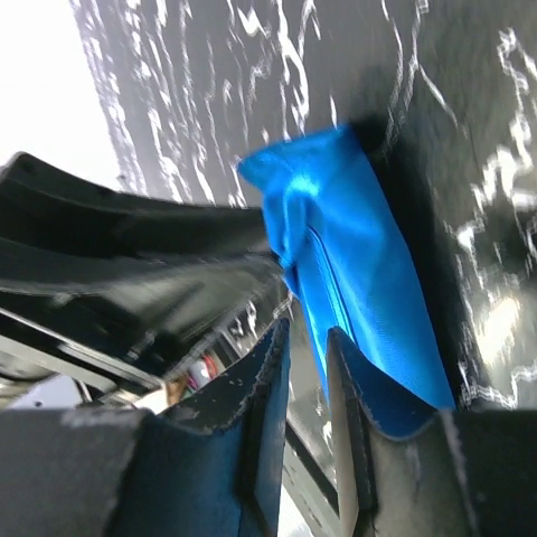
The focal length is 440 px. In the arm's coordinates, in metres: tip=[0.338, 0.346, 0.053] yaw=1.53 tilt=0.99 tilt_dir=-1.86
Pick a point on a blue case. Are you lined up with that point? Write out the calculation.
Blue case: pixel (338, 243)
Spot straight below the gripper: (353, 305)
Gap right in the image ≈ -0.010 m
Gap up in the image ≈ 0.022 m
Image right, in the arm's axes = (cos(yaw), sin(yaw)) = (cos(1.53), sin(1.53)) = (0.041, 0.999)
Image up, in the arm's axes = (-sin(yaw), cos(yaw)) = (-0.999, 0.041)
Move = gap right * image right + gap up * image up = -0.010 * (0.041, 0.999) + 0.022 * (-0.999, 0.041) = (-0.022, -0.009) m
New position = tip + move = (0.338, 0.346) + (-0.022, -0.009) = (0.316, 0.337) m
Distance to move = sqrt((-0.022)^2 + (-0.009)^2) = 0.024 m
Lined up (within 0.02 m)? 0.024 >= 0.02, so no
